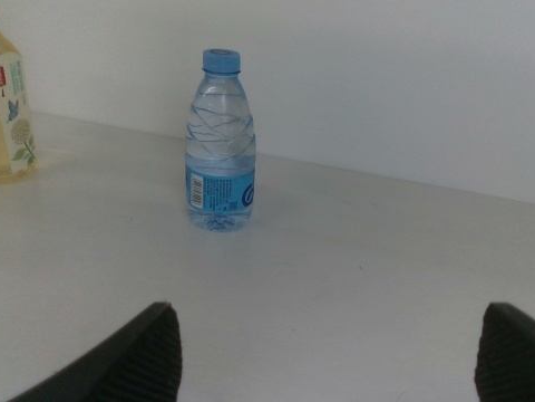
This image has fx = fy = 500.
- camera range to the bottle at (221,145) (metres): 0.44
- the bottle at (221,145) width estimate (metres): 0.06
- the bottle at (221,145) len (metres): 0.16
